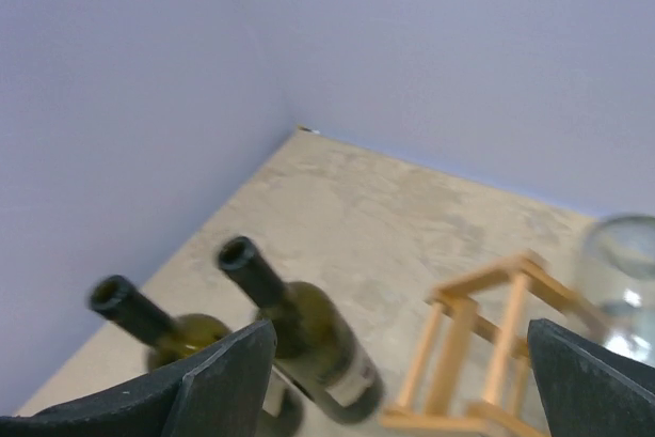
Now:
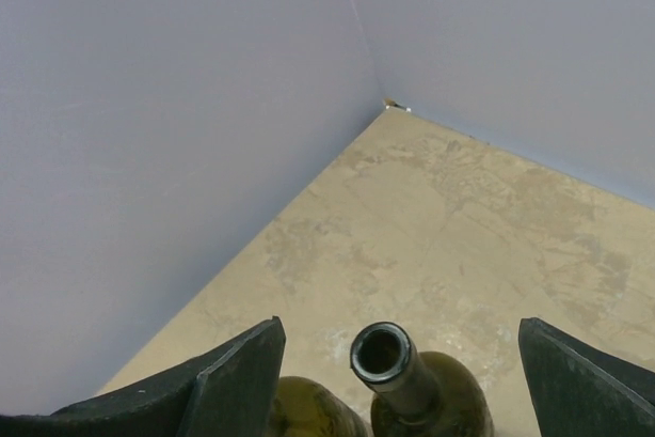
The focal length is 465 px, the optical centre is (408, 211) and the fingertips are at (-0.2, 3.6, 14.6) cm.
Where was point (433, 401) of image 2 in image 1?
[288, 305]
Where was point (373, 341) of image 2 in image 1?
[231, 251]
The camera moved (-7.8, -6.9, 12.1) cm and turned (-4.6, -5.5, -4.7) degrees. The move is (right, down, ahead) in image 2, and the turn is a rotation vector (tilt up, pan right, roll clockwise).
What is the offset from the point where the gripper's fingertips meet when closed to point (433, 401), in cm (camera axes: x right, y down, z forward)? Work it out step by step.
In image 1: (288, 305)
Lens distortion: small
Corrected for the turn = (288, 305) rotated by (4.6, 5.5, 4.7) degrees = (330, 257)
Disparity in y = 257 − 401 = -144 px
Pixels from centre = 257 − 211 = 46 px
Depth = (focal length × move down − pixels from centre × move ahead) ÷ disparity = (465 × (-6.9) − 46 × 12.1) ÷ (-144) = (-3208.5 − 556.6) ÷ (-144) = -3765.1 ÷ (-144) = 26.1 cm
Right of the camera = (x − centre x) × depth ÷ focal length = (433 − 408) × 26.1 ÷ 465 = 1.4 cm
Down from the camera = (y − centre y) × depth ÷ focal length = (401 − 211) × 26.1 ÷ 465 = 10.7 cm
From the fingertips = (right, down, depth) − fingertips = (1.4, 10.7, 26.1) − (-0.2, 3.6, 14.6) = (1.6, 7.1, 11.5) cm
If I closed now, would that point be between the fingertips? no
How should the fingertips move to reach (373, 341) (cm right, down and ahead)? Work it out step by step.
In image 1: (231, 251)
Lens distortion: small
Corrected for the turn = (231, 251) rotated by (4.6, 5.5, 4.7) degrees = (280, 201)
Disparity in y = 201 − 341 = -140 px
Pixels from centre = 201 − 211 = -10 px
Depth = (focal length × move down − pixels from centre × move ahead) ÷ disparity = (465 × (-6.9) − (-10) × 12.1) ÷ (-140) = (-3208.5 − (-121)) ÷ (-140) = -3087.5 ÷ (-140) = 22.1 cm
Right of the camera = (x − centre x) × depth ÷ focal length = (373 − 408) × 22.1 ÷ 465 = -1.7 cm
Down from the camera = (y − centre y) × depth ÷ focal length = (341 − 211) × 22.1 ÷ 465 = 6.2 cm
From the fingertips = (right, down, depth) − fingertips = (-1.7, 6.2, 22.1) − (-0.2, 3.6, 14.6) = (-1.5, 2.6, 7.5) cm
If I closed now, would that point be between the fingertips? no
